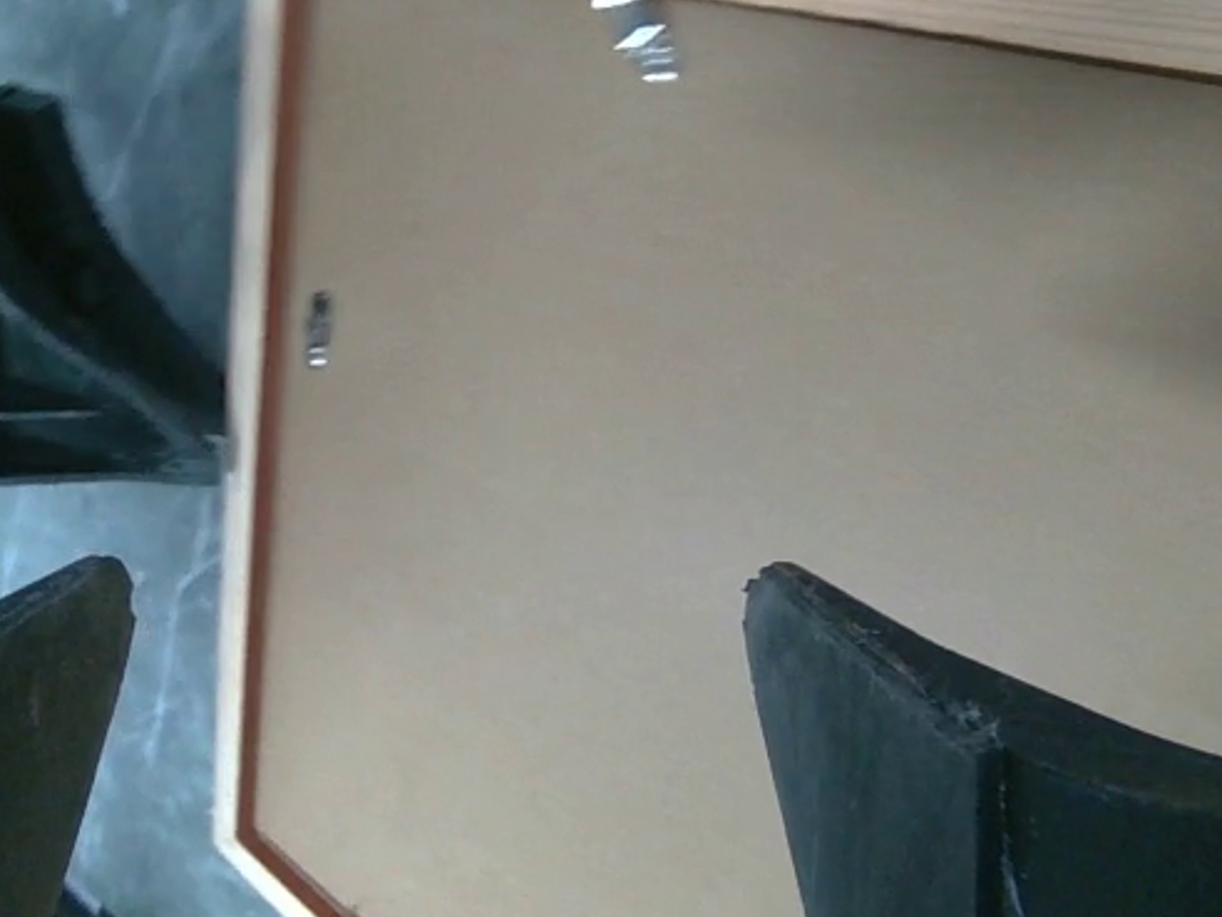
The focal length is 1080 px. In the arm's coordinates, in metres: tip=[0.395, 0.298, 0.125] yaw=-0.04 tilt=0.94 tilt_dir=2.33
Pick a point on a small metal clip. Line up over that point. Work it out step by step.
Small metal clip: pixel (624, 3)
Spot straight below the gripper: (827, 437)
Offset right in the picture ≈ -0.051 m
Offset up in the picture ≈ 0.088 m
Picture right, in the arm's axes = (cos(yaw), sin(yaw)) = (cos(-0.04), sin(-0.04)) = (0.999, -0.040)
Picture up, in the arm's axes = (-sin(yaw), cos(yaw)) = (0.040, 0.999)
Move = offset right × picture right + offset up × picture up = -0.051 × (0.999, -0.040) + 0.088 × (0.040, 0.999) = (-0.047, 0.090) m
Target = tip + move = (0.395, 0.298) + (-0.047, 0.090) = (0.348, 0.388) m
Distance to move = √((-0.047)² + 0.090²) = 0.102 m
Lined up before the move (within 0.02 m)? 0.102 ≥ 0.02, so no
